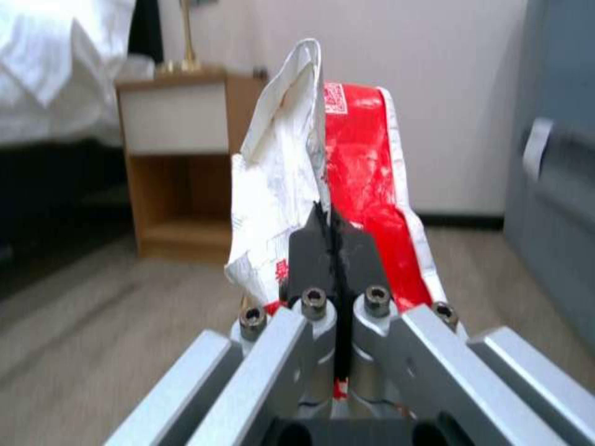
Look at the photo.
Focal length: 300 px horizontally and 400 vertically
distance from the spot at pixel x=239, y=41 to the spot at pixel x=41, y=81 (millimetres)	688
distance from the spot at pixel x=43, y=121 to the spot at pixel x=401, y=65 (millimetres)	1079
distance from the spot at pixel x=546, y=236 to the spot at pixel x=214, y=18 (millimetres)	1254
